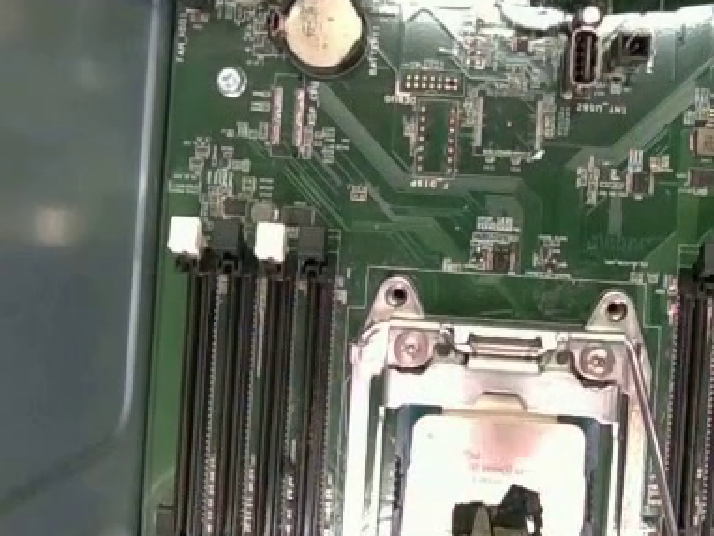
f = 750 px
estimated depth of the green motherboard at (465,145) (centimeters) = 19
depth to the square metal-framed socket at (390,416) (centimeters) = 19
camera-to-cpu at (480,448) distance (centimeters) = 18
the spot at (703,304) distance from viewpoint (centimeters) = 18
the spot at (287,411) camera distance (centimeters) = 20
